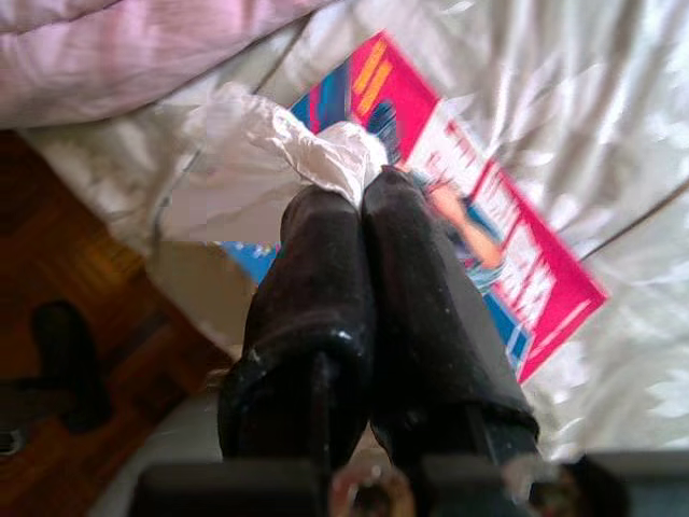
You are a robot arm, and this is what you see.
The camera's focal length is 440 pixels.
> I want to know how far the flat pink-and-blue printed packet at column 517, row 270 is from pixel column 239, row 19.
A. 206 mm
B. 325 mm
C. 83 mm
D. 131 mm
A
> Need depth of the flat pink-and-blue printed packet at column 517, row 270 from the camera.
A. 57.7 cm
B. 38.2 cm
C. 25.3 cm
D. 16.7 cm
C
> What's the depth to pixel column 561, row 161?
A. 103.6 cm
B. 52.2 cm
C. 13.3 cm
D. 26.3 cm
D
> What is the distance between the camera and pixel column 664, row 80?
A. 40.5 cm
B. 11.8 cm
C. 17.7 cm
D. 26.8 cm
D
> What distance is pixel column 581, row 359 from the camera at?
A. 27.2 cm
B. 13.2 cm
A
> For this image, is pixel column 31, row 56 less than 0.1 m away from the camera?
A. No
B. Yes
A
